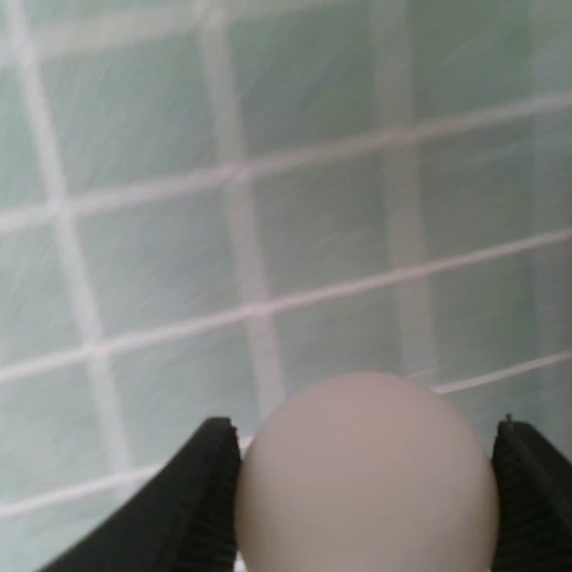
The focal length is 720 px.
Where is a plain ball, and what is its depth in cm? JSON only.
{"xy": [369, 489], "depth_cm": 10.1}
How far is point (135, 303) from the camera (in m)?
0.219
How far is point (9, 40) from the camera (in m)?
0.199
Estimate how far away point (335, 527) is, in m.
0.098
